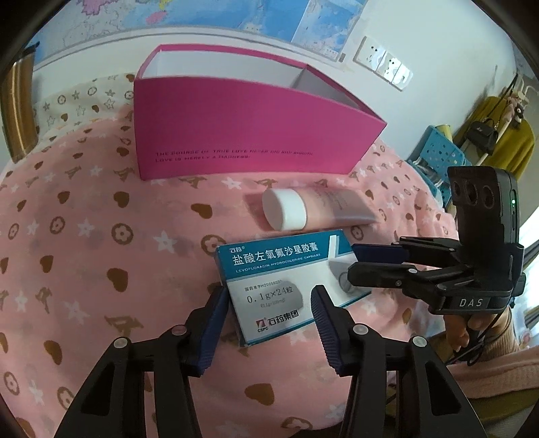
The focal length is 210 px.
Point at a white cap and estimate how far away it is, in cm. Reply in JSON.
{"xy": [285, 209], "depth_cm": 16.2}
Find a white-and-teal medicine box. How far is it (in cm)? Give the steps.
Position in the image: (270, 263)
Endpoints: (281, 236), (307, 324)
Size in the image = sqrt((307 - 281)**2 + (324 - 236)**2) = 92 px
Physical size ~ 6.1 cm
Depth = focal length * physical size / size in the image = 210 * 6.1 / 92 = 13.9 cm
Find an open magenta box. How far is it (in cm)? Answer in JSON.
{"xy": [236, 135], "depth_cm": 17.2}
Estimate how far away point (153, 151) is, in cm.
15.1
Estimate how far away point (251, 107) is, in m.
0.15
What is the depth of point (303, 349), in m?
0.13
